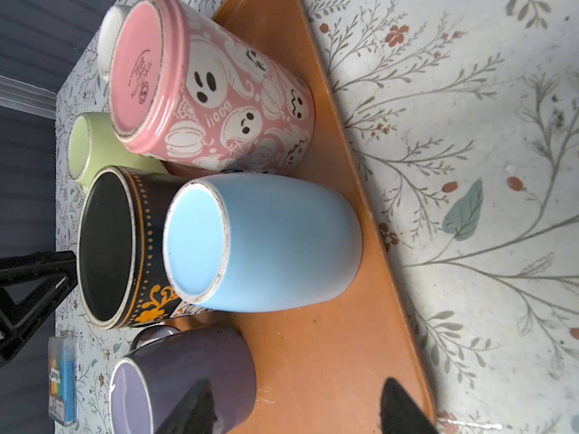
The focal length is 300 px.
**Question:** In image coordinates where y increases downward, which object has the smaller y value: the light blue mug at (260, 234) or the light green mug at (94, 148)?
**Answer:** the light green mug

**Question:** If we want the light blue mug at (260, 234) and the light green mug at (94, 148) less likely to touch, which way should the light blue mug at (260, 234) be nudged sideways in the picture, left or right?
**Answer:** right

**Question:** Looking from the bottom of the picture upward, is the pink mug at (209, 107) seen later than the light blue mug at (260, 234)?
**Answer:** yes

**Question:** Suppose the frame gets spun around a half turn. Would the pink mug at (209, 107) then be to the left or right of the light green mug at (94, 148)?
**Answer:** left

